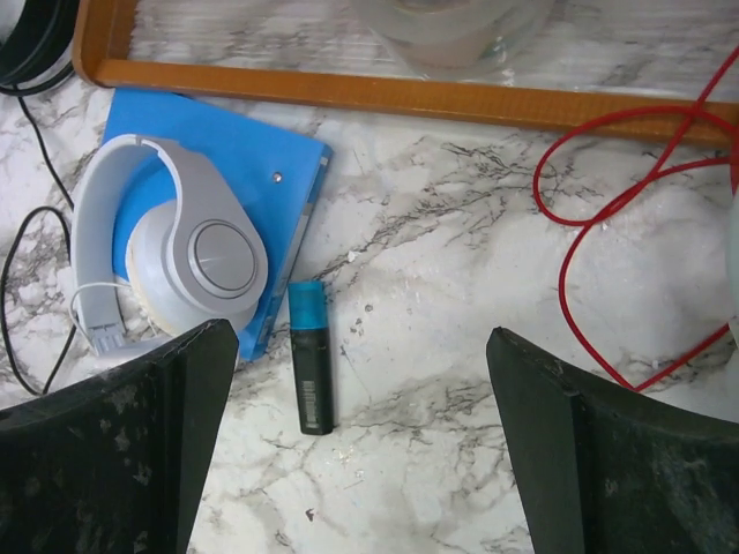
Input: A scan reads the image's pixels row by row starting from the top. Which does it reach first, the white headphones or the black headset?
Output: the black headset
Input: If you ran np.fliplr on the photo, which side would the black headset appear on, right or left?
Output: right
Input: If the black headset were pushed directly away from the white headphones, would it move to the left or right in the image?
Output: left
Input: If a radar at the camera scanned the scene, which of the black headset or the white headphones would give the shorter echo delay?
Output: the white headphones
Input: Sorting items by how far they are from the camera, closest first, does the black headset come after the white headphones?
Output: yes
